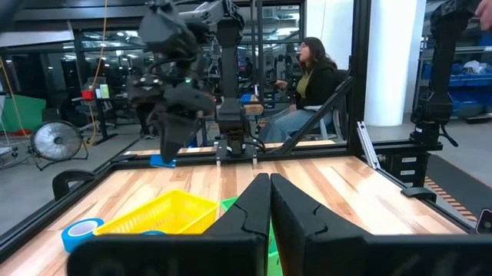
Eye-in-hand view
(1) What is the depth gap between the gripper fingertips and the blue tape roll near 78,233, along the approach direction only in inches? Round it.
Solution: Roughly 9 inches
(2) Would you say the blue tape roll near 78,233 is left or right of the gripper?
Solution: Left
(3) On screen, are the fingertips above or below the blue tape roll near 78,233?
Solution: Above
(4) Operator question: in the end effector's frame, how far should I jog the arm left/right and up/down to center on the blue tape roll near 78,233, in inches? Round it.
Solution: 11 inches left / 9 inches down
